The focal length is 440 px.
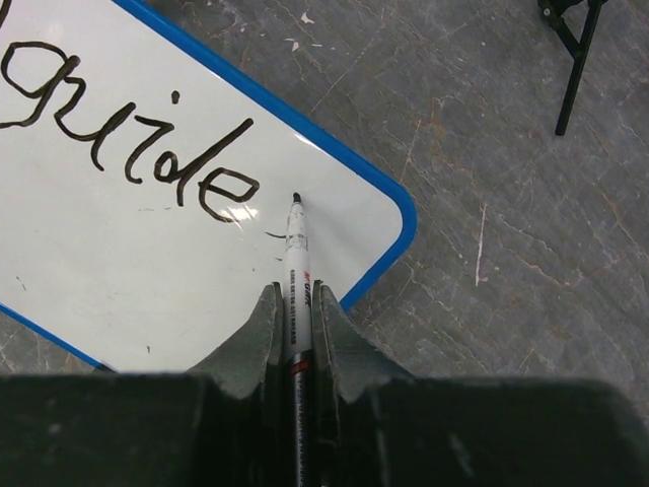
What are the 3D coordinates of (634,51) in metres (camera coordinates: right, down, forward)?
(0.289, -0.179, 0.419)

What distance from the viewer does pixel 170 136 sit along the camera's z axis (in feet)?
0.609

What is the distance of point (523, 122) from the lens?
387 mm

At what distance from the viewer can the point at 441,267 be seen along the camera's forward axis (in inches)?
14.20

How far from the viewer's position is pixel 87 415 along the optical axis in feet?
0.102

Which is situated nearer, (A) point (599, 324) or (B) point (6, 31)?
(B) point (6, 31)

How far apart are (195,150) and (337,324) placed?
0.118 m

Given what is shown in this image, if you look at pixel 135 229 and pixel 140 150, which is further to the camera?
pixel 135 229

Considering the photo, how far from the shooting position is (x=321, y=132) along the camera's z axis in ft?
0.577

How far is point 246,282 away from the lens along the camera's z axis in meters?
0.217

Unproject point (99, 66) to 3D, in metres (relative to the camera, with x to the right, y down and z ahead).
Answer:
(-0.093, -0.073, 0.176)

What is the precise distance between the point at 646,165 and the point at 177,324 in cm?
43.2

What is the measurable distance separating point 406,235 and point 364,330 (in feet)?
0.558

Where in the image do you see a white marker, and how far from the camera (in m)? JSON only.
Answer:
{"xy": [296, 255], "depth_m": 0.158}

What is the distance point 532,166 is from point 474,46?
0.115 meters

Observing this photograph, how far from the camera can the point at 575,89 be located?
1.220 feet

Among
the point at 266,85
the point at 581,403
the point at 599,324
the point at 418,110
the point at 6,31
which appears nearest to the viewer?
the point at 581,403

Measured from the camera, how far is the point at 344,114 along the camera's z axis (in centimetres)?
35.0
